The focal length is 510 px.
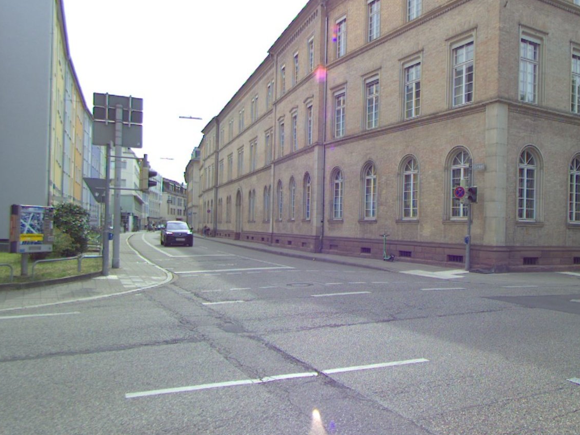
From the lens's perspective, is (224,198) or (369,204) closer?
(369,204)

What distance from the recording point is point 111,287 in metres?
11.8

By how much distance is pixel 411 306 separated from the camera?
894 centimetres

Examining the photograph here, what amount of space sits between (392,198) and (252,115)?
81.9 feet

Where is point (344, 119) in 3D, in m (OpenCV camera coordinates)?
(2.85, -4.92, 26.41)

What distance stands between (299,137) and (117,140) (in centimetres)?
1606

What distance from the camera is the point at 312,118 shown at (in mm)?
29059

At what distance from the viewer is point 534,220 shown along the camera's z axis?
18614mm

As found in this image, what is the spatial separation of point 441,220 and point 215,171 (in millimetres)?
45427

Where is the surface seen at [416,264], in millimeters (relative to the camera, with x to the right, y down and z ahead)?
(4933, 1742, 19431)

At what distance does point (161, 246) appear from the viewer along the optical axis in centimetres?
2930

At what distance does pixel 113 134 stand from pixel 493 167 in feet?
42.2

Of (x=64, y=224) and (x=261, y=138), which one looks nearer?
(x=64, y=224)

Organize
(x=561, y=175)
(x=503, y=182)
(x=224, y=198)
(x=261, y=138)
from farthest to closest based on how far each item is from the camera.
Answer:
(x=224, y=198) > (x=261, y=138) > (x=561, y=175) > (x=503, y=182)

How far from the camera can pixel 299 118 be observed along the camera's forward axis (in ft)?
103

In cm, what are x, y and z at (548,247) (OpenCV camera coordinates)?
(1002, 112, 1895)

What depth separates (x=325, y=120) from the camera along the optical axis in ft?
92.5

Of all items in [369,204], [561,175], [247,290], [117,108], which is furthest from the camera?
[369,204]

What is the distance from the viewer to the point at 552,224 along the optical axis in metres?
19.2

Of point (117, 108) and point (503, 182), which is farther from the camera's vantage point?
point (503, 182)

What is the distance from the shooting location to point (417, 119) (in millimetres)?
21231

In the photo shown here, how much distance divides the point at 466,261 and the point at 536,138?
5.31 metres

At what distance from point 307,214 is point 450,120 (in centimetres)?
1197
